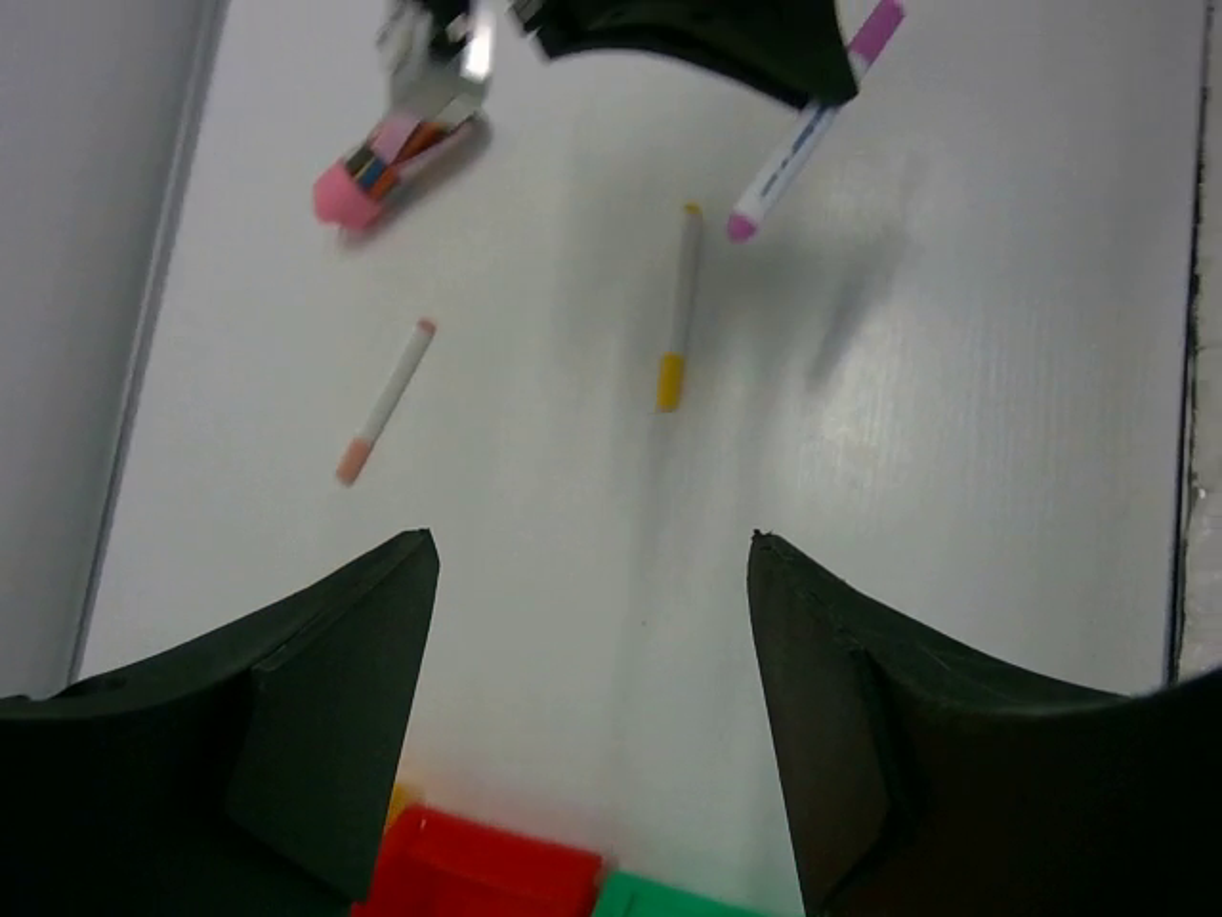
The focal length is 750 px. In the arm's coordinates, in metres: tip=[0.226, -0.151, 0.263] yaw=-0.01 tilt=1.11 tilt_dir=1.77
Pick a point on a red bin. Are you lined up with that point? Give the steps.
Red bin: pixel (480, 870)
Spot straight below the gripper: (803, 584)
Gap right in the image ≈ -0.162 m
Gap up in the image ≈ -0.141 m
Image right, in the arm's axes = (cos(yaw), sin(yaw)) = (cos(-0.01), sin(-0.01)) = (1.000, -0.010)
Image up, in the arm's axes = (-sin(yaw), cos(yaw)) = (0.010, 1.000)
Move = gap right × image right + gap up × image up = -0.162 × (1.000, -0.010) + (-0.141) × (0.010, 1.000) = (-0.163, -0.139) m
Goal = tip + move = (0.226, -0.151) + (-0.163, -0.139) = (0.063, -0.290) m
Distance to move = √((-0.163)² + (-0.139)²) = 0.214 m
Lined up (within 0.02 m)? 0.214 ≥ 0.02, so no
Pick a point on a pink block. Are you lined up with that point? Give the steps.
Pink block: pixel (388, 151)
Spot straight below the gripper: (803, 584)
Gap right in the image ≈ -0.244 m
Gap up in the image ≈ 0.284 m
Image right, in the arm's axes = (cos(yaw), sin(yaw)) = (cos(-0.01), sin(-0.01)) = (1.000, -0.010)
Image up, in the arm's axes = (-sin(yaw), cos(yaw)) = (0.010, 1.000)
Move = gap right × image right + gap up × image up = -0.244 × (1.000, -0.010) + 0.284 × (0.010, 1.000) = (-0.241, 0.286) m
Goal = tip + move = (0.226, -0.151) + (-0.241, 0.286) = (-0.015, 0.135) m
Distance to move = √((-0.241)² + 0.286²) = 0.374 m
Lined up (within 0.02 m)? 0.374 ≥ 0.02, so no
